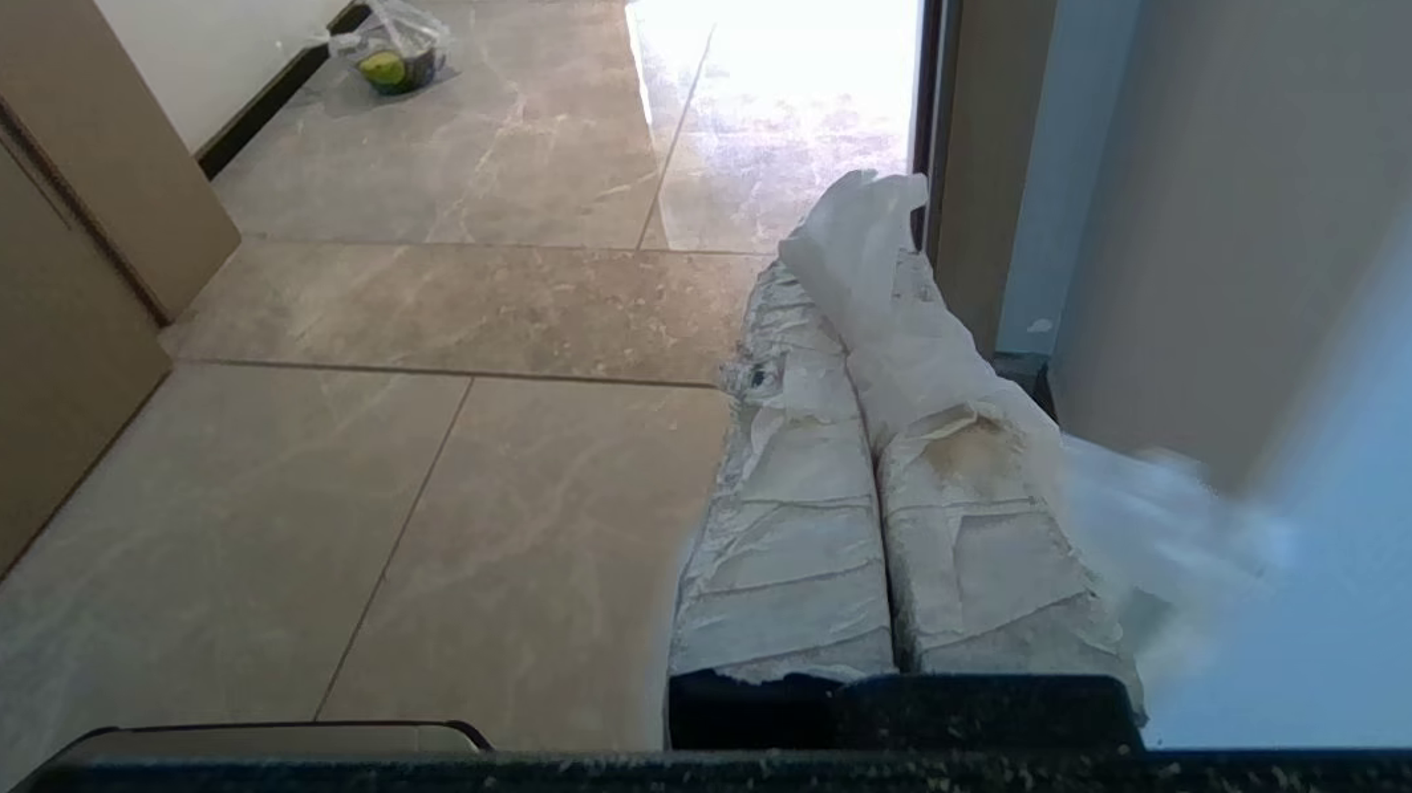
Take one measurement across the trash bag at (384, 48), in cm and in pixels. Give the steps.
True size ≈ 17.4 cm
Edges: (363, 78), (416, 8)
Size in pixels = √((416 - 363)² + (78 - 8)²) = 88 px
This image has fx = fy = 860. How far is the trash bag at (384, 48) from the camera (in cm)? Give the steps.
Depth = focal length × true size / size in pixels = 860 × 17.4 / 88 = 170.0 cm
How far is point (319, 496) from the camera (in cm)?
99.4
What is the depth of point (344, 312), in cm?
121.7
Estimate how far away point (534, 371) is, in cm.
111.4
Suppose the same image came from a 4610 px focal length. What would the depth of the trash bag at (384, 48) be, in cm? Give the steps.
Depth = focal length × true size / size in pixels = 4610 × 17.4 / 88 = 911.5 cm
